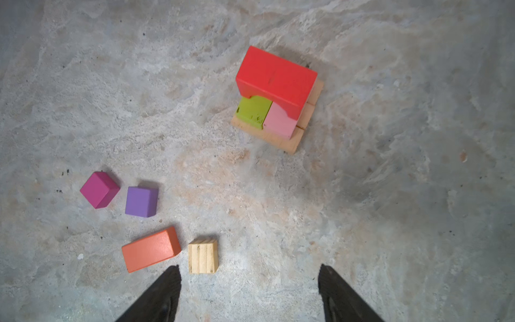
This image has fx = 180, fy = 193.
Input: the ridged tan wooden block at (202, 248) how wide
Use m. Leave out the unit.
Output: 0.032
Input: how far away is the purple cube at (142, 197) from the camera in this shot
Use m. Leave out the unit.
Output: 0.206
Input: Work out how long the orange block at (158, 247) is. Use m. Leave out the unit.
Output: 0.064
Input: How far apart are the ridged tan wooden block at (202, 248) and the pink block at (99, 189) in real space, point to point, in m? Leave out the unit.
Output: 0.141
